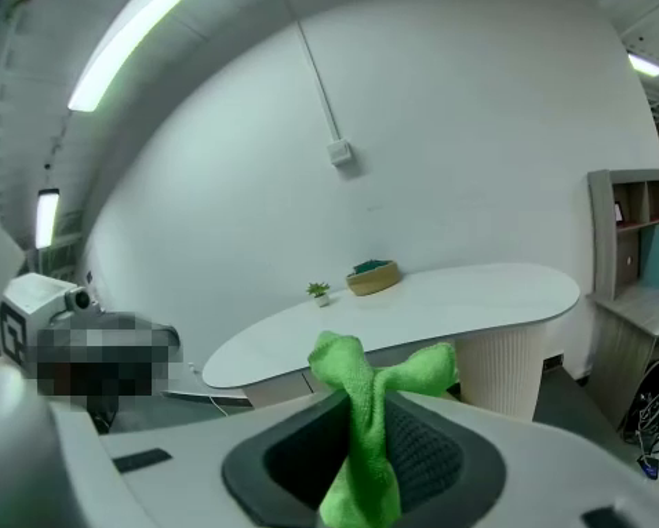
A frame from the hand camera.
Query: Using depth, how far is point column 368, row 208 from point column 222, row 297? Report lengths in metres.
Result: 1.029 meters
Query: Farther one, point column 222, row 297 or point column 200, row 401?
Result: point column 200, row 401
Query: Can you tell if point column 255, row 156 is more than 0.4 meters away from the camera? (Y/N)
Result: Y
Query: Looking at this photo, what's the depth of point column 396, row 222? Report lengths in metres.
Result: 0.847 meters
